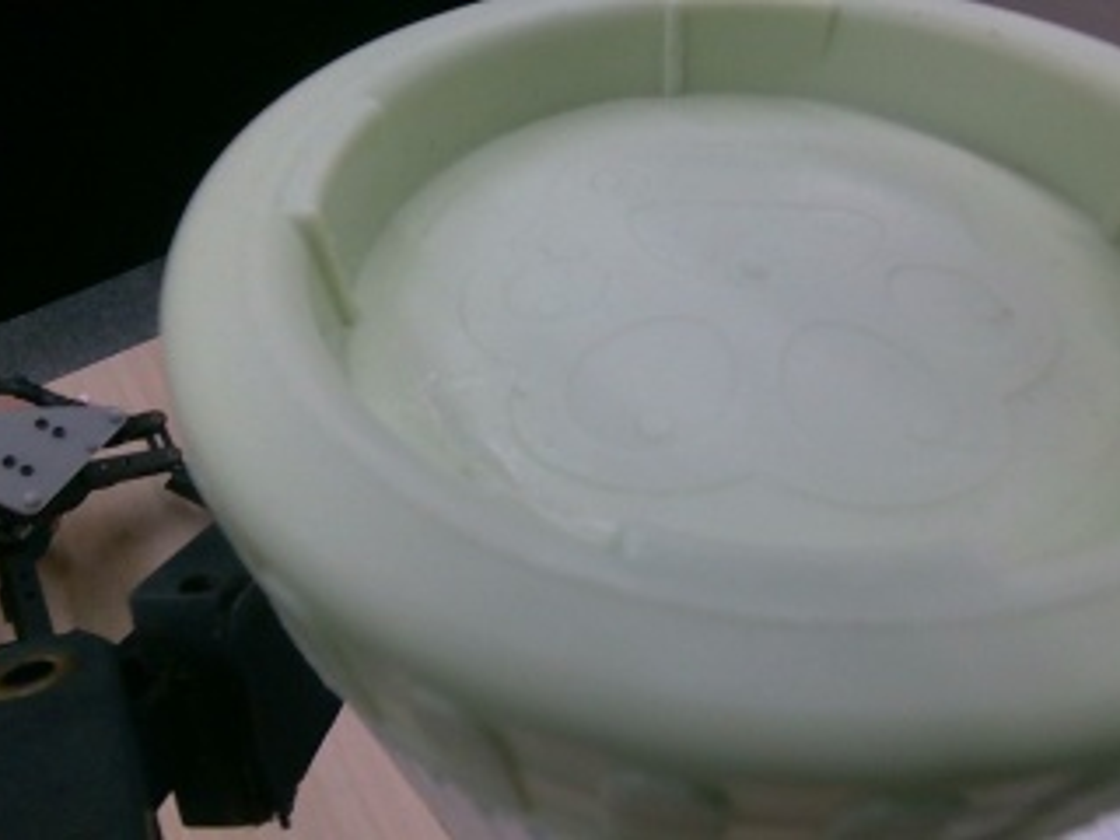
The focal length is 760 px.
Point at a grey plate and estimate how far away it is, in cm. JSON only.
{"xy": [5, 453], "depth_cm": 31.8}
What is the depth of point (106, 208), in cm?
128.5
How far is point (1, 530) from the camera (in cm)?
34.6
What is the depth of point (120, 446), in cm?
43.9
